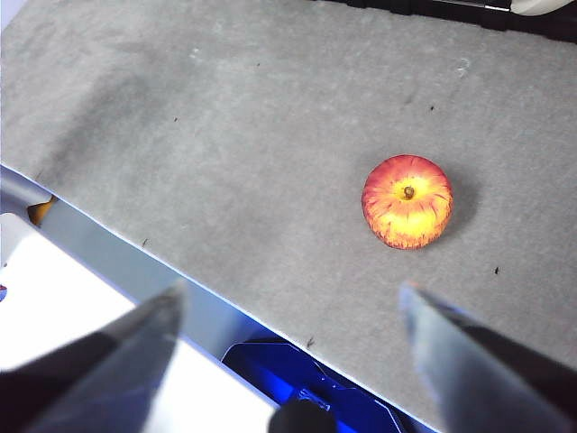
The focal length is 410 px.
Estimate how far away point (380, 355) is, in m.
0.328
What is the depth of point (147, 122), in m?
0.519
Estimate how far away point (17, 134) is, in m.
0.601
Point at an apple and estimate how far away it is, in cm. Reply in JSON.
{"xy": [407, 193], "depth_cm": 30.8}
